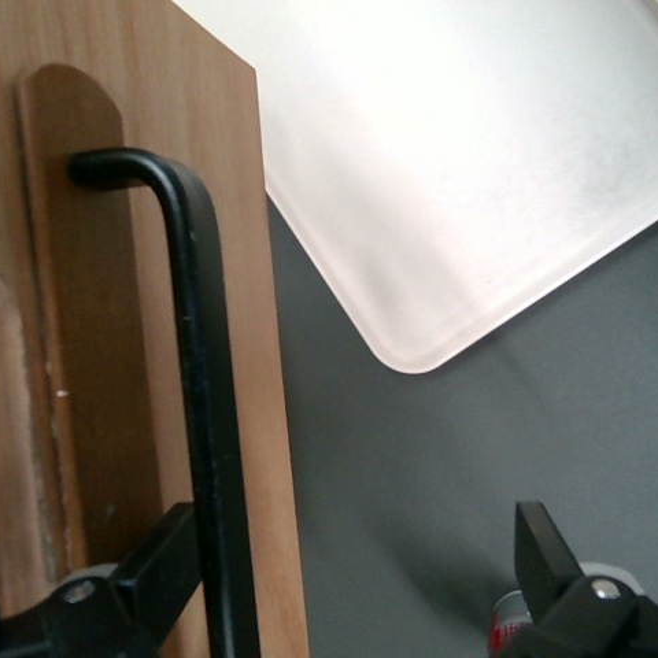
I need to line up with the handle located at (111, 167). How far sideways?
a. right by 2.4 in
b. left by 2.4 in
b
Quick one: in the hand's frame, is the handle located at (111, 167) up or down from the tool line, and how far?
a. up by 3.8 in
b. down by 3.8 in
a
